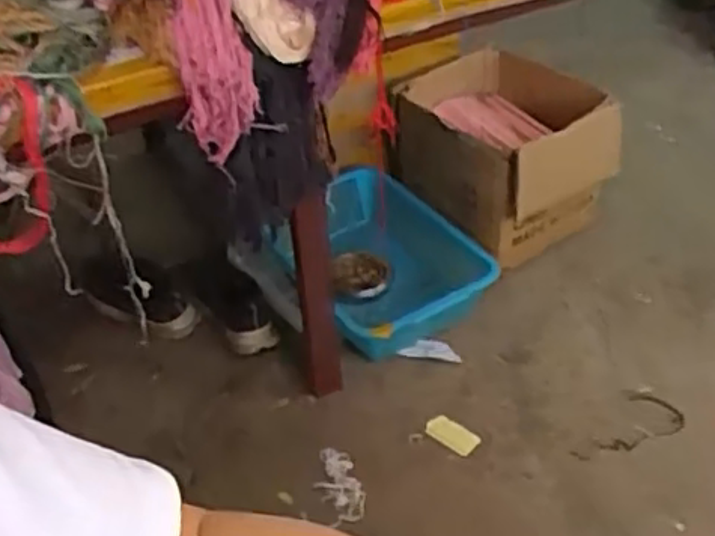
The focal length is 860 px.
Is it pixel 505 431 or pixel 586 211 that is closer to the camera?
pixel 505 431

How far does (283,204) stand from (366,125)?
591 mm

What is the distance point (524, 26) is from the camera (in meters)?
2.682

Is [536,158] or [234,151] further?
[536,158]

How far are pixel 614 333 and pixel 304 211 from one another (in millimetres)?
636

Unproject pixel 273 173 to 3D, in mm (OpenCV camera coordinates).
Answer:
(-109, -121, 1110)

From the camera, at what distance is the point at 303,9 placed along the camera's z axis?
3.202 ft

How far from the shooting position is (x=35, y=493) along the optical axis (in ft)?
0.893

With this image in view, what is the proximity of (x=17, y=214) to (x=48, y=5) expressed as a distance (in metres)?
0.265

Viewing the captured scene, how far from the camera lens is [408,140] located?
1689 millimetres

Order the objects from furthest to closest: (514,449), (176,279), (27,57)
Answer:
(176,279) > (514,449) > (27,57)

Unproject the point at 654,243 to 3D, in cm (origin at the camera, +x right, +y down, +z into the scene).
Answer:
(66.6, -5.6, 190.6)

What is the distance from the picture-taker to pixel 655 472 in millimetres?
1290

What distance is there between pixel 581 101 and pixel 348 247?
54.7cm

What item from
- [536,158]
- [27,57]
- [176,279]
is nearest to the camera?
[27,57]

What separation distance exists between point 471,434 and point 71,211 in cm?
91.2

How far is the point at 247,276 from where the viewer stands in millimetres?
1569

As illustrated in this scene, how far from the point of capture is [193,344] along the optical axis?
5.124 ft

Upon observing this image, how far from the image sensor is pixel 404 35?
114.1 centimetres

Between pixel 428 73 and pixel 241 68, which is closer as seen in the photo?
pixel 241 68

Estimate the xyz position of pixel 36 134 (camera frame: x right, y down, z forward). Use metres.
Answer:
(-0.353, -0.147, 0.957)

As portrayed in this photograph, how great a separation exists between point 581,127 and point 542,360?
42.8 centimetres

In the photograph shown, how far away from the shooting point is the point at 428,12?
3.678 feet
